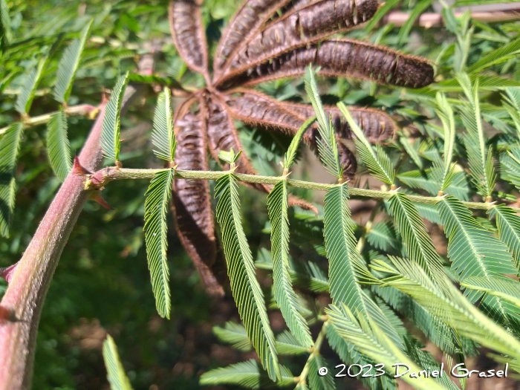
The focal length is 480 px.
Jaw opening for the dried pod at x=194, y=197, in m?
0.010 m.

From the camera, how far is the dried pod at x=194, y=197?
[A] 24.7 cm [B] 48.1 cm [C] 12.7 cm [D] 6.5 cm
[C] 12.7 cm

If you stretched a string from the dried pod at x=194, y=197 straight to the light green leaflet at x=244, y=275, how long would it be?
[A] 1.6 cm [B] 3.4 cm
[B] 3.4 cm

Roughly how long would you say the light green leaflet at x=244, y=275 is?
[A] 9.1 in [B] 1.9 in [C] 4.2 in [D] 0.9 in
[B] 1.9 in

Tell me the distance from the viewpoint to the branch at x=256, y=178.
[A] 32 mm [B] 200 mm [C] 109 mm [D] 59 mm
[C] 109 mm

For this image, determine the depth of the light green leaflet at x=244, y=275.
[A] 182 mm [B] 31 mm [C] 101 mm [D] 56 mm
[C] 101 mm

